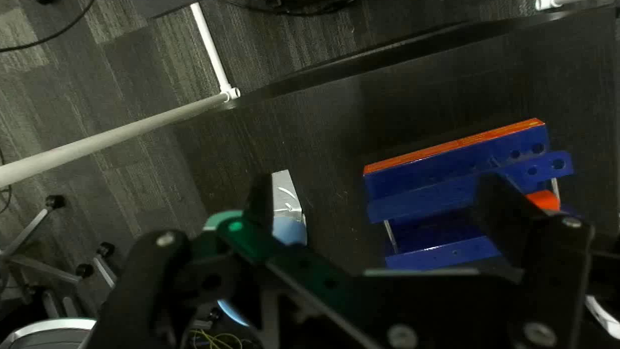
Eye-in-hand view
(1) which is nearer, pixel (551, 139) or pixel (109, 251)
Solution: pixel (551, 139)
(2) State how much farther from the camera pixel (100, 279) is than pixel (347, 188).
Solution: 123.5 cm
(3) Which is closer to where the photo was taken from, pixel (75, 253) or pixel (560, 231)?
Solution: pixel (560, 231)
(4) Camera-to-pixel (409, 319) range?
Solution: 7.0 cm
